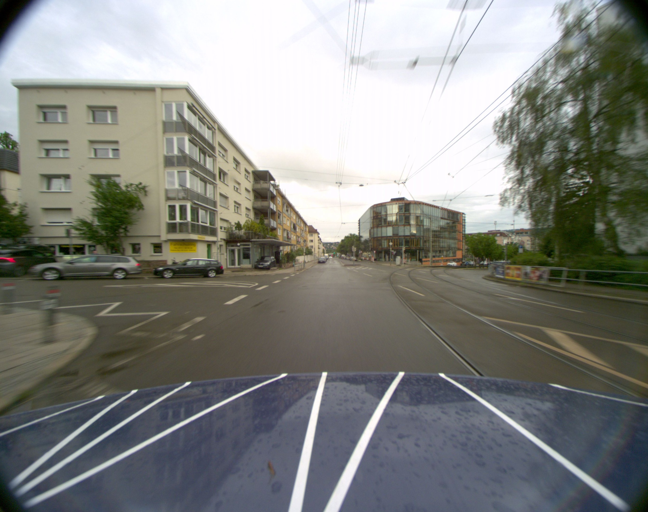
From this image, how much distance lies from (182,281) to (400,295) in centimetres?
1305

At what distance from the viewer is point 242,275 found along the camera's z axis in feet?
67.2

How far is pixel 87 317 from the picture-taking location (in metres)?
6.25

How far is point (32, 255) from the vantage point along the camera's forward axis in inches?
534

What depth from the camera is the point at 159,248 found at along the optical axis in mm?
23600

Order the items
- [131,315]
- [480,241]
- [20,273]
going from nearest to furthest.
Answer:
[131,315] → [20,273] → [480,241]

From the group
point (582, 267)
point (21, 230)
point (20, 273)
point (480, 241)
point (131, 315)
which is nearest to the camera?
point (131, 315)

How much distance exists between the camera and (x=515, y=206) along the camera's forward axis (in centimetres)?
1649

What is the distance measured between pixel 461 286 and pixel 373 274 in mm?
7433

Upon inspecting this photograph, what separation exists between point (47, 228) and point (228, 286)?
19107 mm

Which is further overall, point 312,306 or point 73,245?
point 73,245

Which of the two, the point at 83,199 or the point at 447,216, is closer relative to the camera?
the point at 83,199

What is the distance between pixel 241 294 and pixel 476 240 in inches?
1780

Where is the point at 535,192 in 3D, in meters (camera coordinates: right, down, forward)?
(13.89, -4.36, 15.02)

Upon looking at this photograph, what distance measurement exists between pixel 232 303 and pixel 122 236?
58.4 ft

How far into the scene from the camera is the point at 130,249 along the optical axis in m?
19.2

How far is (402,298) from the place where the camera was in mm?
8185

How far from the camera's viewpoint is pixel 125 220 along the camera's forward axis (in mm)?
16841

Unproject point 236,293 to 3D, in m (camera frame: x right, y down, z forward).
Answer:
(-3.86, 1.53, 9.86)

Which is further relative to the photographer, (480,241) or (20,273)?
(480,241)

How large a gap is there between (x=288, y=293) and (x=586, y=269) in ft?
42.6

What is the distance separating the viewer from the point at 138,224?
61.8 feet

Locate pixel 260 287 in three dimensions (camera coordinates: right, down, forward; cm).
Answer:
(-335, 152, 1180)
